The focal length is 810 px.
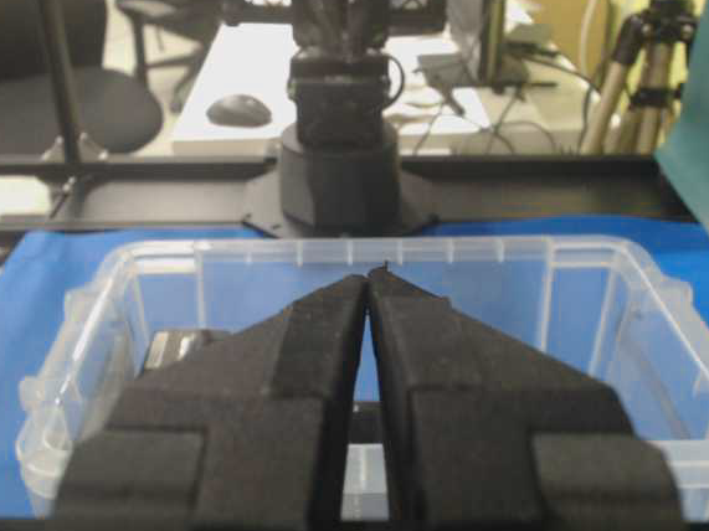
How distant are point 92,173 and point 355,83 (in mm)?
382

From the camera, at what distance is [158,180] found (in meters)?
0.87

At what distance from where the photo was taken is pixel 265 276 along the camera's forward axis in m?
0.49

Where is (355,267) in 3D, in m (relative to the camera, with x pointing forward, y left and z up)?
(0.492, -0.001, -0.001)

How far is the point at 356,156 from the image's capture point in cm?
65.8

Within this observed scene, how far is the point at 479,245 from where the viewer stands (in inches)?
19.64

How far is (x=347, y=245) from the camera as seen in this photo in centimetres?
48.7

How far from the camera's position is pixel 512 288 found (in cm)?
51.1

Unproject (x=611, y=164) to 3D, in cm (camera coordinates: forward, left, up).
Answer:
(86.3, -27.3, 10.7)

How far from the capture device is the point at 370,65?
61.2 cm

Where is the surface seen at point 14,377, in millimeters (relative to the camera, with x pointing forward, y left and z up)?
(598, 255, -84)

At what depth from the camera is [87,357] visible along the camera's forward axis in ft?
1.31

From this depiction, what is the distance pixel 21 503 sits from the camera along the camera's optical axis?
0.49 m

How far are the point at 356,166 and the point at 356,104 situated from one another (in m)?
0.05
